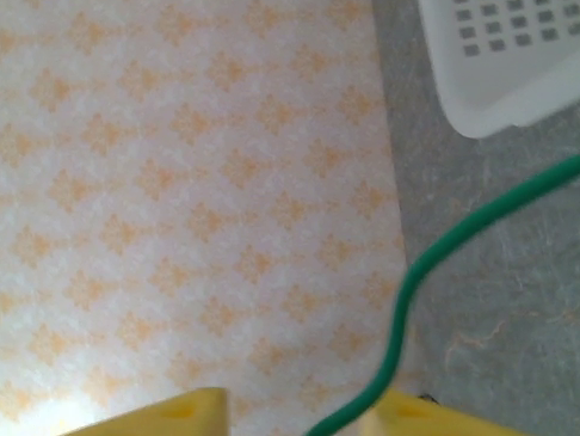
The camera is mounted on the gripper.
Operator: Verify: the grey worktop @ [528, 306] has smaller depth from the camera than point [493, 96]. True or false?
Robot: False
Operator: If I'm looking through this camera, how far away is point [437, 344]?
Robot: The image puts point [437, 344] at a depth of 59.6 centimeters.
Operator: How far away does point [145, 134] sit from the point where this was shot?
Robot: In camera coordinates, point [145, 134] has a depth of 67.1 centimeters.
